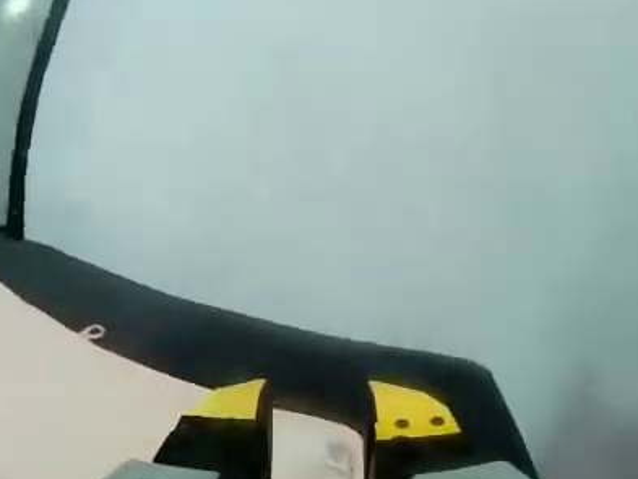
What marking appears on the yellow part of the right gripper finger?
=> Dark round dots
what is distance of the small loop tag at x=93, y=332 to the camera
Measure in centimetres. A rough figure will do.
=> 38 cm
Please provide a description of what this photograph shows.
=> The photograph shows a gripper with yellow and black fingers at the bottom edge, in front of a curved dark band and a large, blurry, pale blue-grey surface.
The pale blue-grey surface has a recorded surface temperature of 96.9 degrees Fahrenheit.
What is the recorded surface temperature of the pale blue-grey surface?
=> 96.9 degrees Fahrenheit
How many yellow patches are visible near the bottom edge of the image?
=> Two yellow patches
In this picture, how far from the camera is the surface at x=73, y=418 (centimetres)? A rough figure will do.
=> 21 cm
